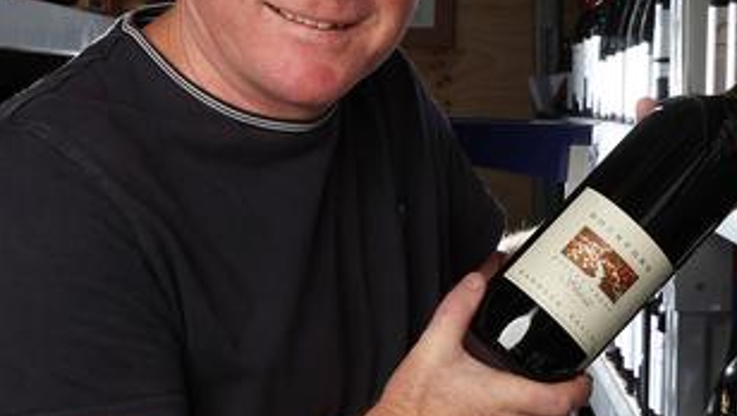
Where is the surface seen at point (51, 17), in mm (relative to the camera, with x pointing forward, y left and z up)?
(2383, 691, 417)

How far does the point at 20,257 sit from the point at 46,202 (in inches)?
2.0

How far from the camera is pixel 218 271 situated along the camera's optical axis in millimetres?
1033

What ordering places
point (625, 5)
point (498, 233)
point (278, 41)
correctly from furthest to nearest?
point (625, 5), point (498, 233), point (278, 41)

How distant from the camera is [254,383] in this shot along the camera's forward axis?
105cm

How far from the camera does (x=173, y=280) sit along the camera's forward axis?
987 millimetres

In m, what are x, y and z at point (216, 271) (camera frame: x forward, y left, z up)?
(1.03, 0.14, -0.06)

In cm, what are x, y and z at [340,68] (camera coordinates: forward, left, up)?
(105, 3, 14)

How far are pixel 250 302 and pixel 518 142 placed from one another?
106 cm

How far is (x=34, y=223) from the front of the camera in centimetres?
89

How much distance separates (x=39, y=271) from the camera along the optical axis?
2.88 ft

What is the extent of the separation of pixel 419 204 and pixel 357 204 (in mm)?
107

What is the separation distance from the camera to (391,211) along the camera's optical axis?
1.22 metres

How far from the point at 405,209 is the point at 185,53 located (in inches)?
12.6

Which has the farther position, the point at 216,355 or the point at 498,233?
the point at 498,233

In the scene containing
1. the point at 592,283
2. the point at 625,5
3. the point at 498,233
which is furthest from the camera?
the point at 625,5

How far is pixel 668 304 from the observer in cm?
144

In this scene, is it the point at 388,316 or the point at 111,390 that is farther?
the point at 388,316

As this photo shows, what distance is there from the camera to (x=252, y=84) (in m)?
1.06

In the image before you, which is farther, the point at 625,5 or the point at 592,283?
the point at 625,5

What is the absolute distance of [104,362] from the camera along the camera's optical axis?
0.88 meters

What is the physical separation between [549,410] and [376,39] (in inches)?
15.3

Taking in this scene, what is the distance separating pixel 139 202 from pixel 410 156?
44cm
